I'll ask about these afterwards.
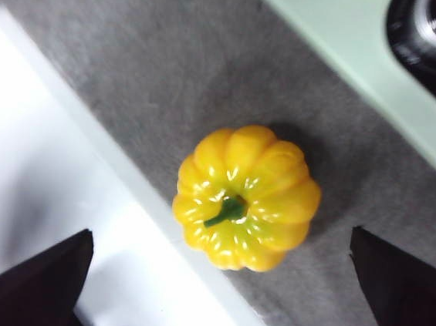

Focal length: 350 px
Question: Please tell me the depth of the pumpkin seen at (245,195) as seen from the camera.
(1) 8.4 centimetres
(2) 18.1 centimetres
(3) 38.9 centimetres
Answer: 2

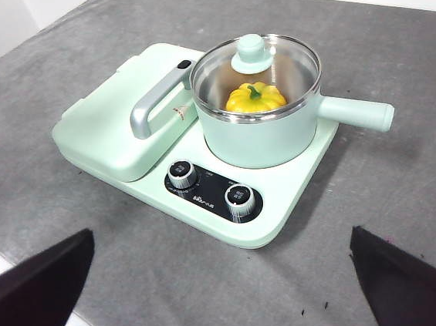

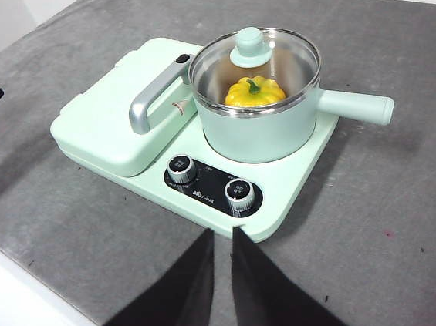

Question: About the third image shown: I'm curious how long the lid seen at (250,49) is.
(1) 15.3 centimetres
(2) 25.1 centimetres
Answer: 1

